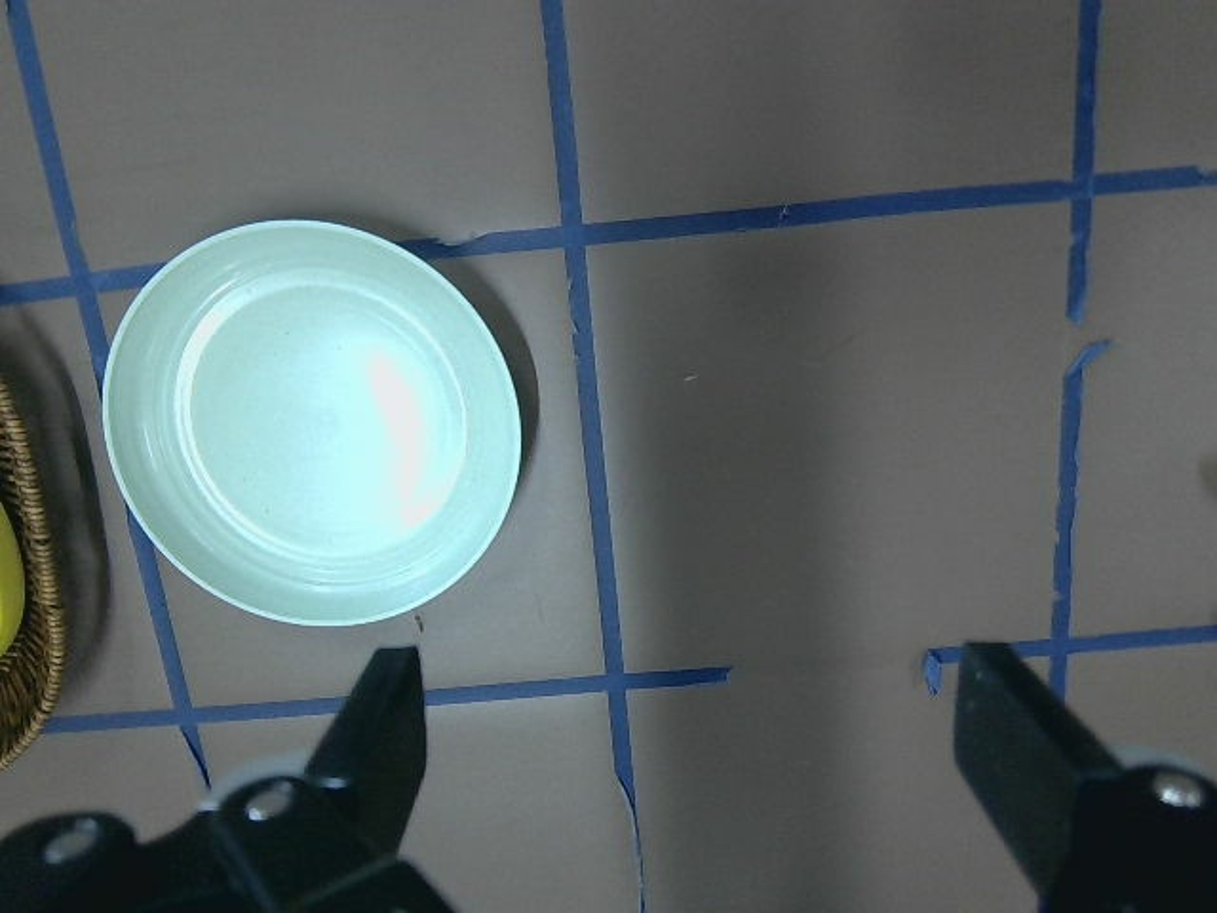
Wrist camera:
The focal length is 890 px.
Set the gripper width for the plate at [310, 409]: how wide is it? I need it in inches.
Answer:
I'd say 7.7 in.
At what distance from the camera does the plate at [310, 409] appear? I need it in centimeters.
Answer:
About 43.5 cm from the camera.
